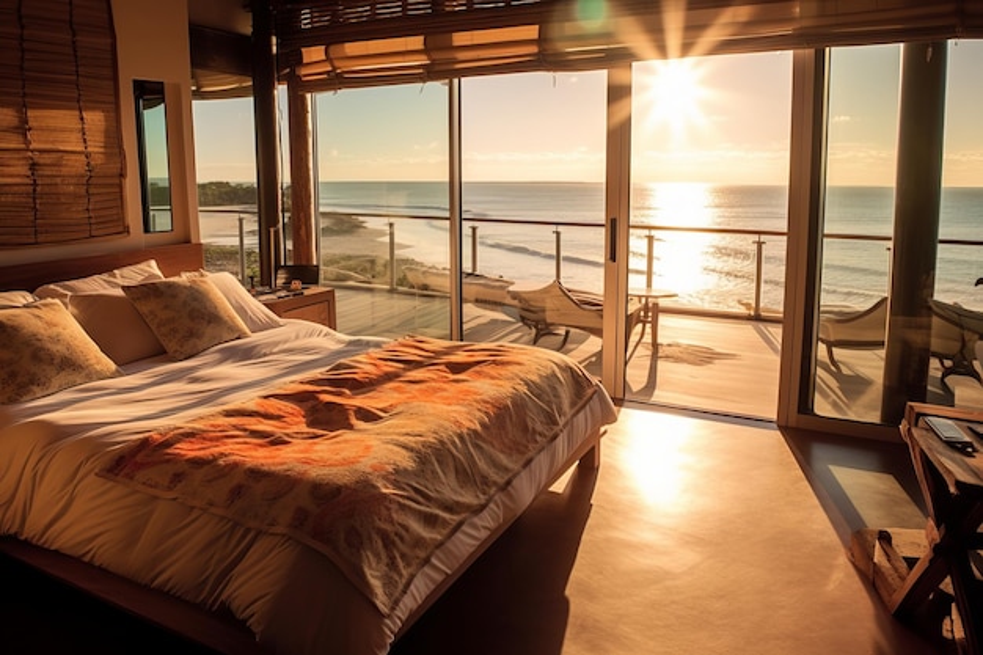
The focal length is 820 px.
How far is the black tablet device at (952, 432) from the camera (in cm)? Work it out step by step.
Edges: (932, 415), (972, 454)
Actual span ≈ 17.4 cm
Span in pixels = √((972 − 932)² + (454 − 415)²) = 56 px
Distance from the camera = focal length × actual span / span in pixels = 820 × 17.4 / 56 = 254.8 cm
